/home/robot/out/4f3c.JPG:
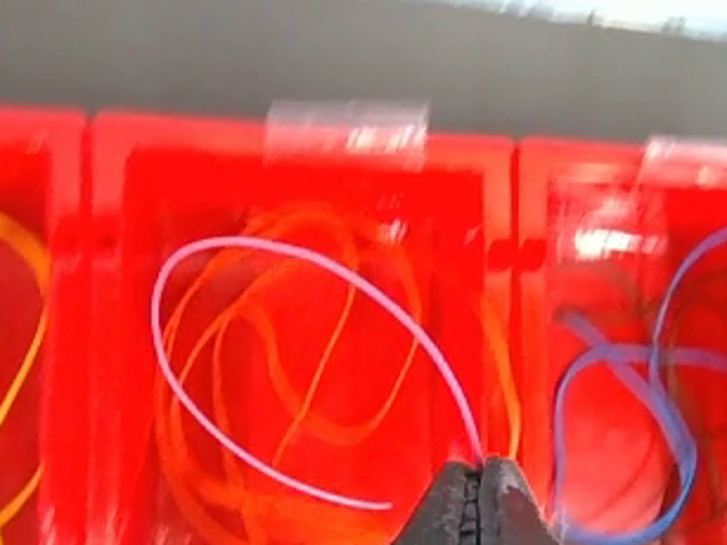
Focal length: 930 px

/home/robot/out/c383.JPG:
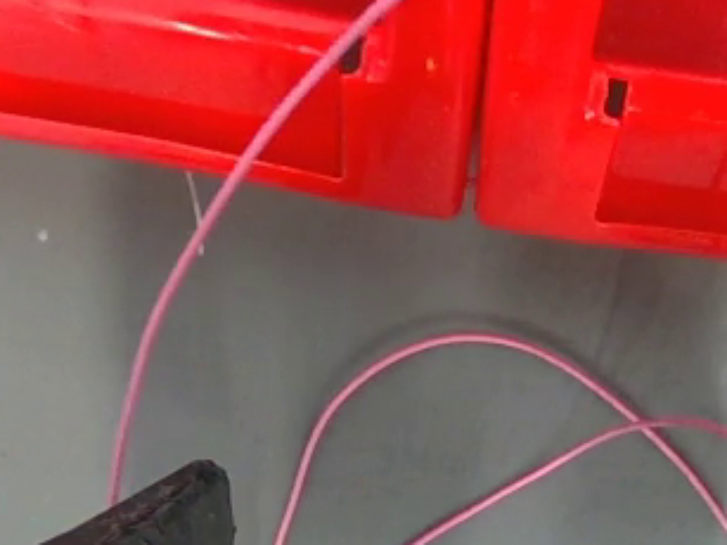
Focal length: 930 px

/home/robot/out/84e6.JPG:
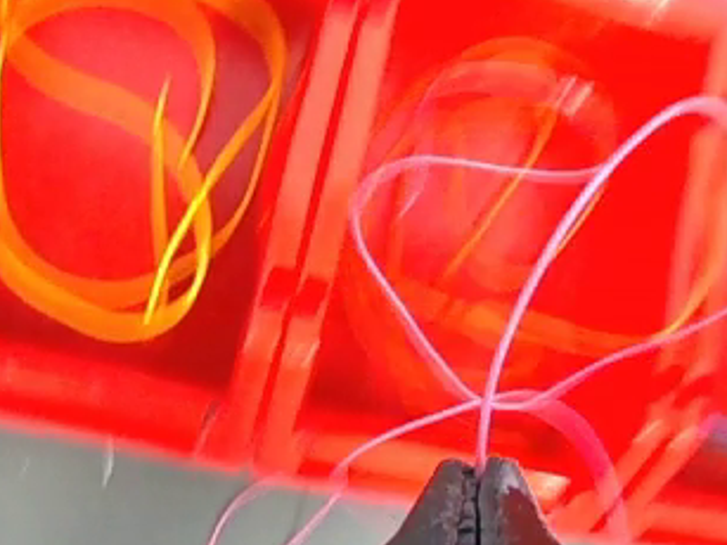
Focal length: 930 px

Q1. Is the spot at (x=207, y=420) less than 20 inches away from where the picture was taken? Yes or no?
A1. yes

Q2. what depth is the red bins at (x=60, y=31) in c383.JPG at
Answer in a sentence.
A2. The red bins at (x=60, y=31) in c383.JPG sits about 4.5 inches away.

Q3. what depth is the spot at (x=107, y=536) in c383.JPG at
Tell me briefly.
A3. Around 4.3 inches.

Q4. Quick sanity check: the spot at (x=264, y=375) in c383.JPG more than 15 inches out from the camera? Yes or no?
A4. no

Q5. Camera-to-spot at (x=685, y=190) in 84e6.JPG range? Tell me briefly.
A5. Close to 11.3 inches.

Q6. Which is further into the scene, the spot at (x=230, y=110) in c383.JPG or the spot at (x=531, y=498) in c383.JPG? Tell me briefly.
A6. Probably the spot at (x=531, y=498) in c383.JPG.

